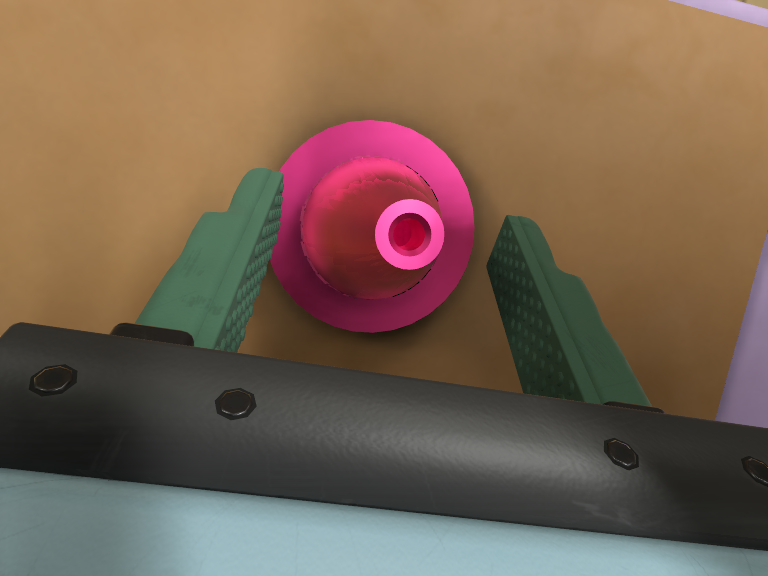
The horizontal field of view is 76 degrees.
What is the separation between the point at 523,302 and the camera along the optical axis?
0.410ft

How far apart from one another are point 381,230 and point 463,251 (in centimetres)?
12.0

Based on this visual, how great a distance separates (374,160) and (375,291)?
5.3 cm

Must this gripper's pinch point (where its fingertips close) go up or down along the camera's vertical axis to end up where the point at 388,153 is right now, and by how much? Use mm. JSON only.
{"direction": "up", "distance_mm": 37}

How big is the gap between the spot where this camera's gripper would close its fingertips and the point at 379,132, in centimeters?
7.3

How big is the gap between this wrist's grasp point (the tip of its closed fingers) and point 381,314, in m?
0.07

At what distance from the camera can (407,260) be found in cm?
10.6

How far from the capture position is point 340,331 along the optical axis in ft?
0.77

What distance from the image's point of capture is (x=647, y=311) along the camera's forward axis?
0.25 m

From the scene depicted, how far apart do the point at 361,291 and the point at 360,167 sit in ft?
0.14

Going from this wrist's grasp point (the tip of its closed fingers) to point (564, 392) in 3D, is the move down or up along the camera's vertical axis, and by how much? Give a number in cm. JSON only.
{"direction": "down", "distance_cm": 4.1}

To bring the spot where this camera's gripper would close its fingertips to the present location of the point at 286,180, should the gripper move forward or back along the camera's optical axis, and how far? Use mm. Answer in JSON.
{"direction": "forward", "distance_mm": 56}

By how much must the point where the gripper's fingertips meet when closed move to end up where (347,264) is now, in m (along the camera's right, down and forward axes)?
(-0.013, 0.014, -0.010)

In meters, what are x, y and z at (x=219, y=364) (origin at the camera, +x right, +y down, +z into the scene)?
(-0.021, 0.010, 0.063)

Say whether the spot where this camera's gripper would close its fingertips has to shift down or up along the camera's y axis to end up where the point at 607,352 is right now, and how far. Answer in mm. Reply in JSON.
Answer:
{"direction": "down", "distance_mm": 34}

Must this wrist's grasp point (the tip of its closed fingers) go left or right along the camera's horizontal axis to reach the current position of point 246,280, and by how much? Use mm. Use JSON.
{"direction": "left", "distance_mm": 32}

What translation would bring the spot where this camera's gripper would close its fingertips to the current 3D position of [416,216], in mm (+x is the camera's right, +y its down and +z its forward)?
(5, 5, -46)

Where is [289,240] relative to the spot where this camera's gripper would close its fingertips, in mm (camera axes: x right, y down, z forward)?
(-43, 0, 59)

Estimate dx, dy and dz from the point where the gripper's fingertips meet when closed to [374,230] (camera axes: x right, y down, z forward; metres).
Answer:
(-0.004, 0.008, -0.047)

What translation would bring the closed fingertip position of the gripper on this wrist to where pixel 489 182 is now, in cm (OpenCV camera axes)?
(4.8, -3.0, 8.1)
